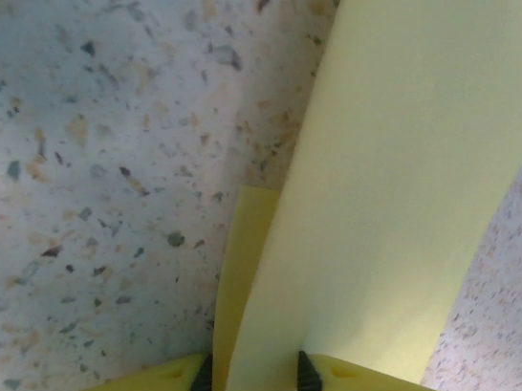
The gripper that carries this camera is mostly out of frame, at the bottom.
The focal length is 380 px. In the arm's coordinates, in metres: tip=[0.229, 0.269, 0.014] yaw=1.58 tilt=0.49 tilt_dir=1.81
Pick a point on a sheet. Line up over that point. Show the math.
Sheet: pixel (402, 190)
Where the gripper would land: (255, 372)
Error right in the picture: about 0.046 m
Error up in the picture: about 0.040 m
Picture right, in the arm's axes = (cos(yaw), sin(yaw)) = (cos(1.58), sin(1.58)) = (-0.009, 1.000)
Picture up, in the arm's axes = (-sin(yaw), cos(yaw)) = (-1.000, -0.009)
Move = error right * picture right + error up * picture up = 0.046 * (-0.009, 1.000) + 0.040 * (-1.000, -0.009) = (-0.040, 0.046) m
Target = tip + move = (0.229, 0.269) + (-0.040, 0.046) = (0.189, 0.315) m
Distance to move = sqrt((-0.040)^2 + 0.046^2) = 0.061 m
Already lined up (within 0.02 m)? 0.061 >= 0.02, so no
